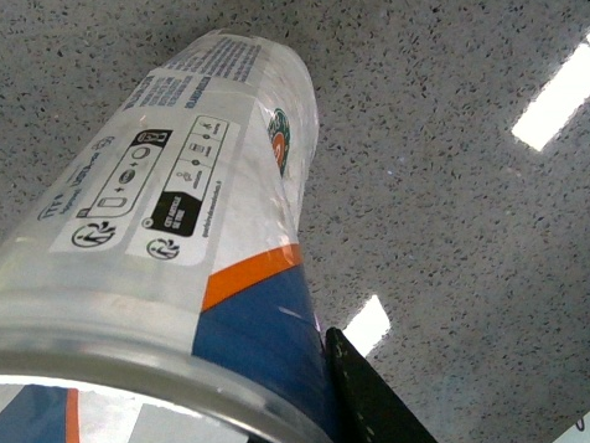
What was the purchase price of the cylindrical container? Cannot be determined from the photo
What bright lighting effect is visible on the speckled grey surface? White light reflections
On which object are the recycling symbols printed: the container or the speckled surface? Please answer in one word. Container
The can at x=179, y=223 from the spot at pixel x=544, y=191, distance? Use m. 0.245 m
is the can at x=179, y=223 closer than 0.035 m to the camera No
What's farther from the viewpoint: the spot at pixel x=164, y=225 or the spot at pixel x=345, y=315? The spot at pixel x=345, y=315
